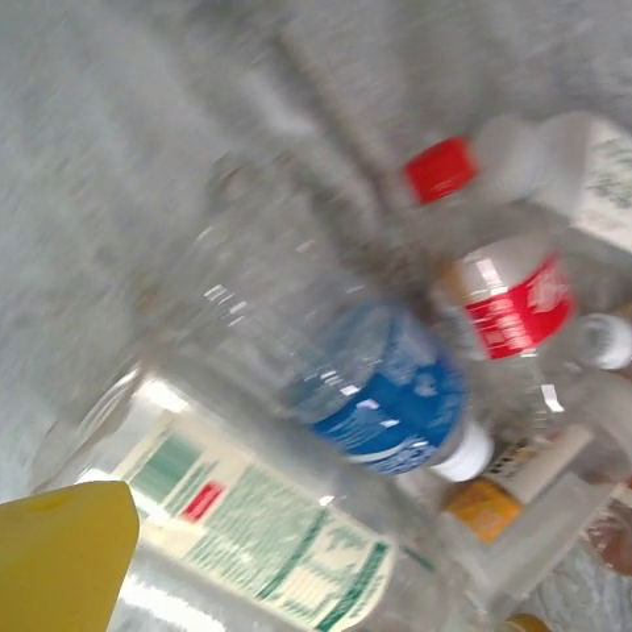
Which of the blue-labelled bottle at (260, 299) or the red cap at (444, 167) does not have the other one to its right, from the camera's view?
the red cap

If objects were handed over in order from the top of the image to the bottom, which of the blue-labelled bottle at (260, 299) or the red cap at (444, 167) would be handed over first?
the red cap

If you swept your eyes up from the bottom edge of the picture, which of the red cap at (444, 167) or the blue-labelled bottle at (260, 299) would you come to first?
the blue-labelled bottle

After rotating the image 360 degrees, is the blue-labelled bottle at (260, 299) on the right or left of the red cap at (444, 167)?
left

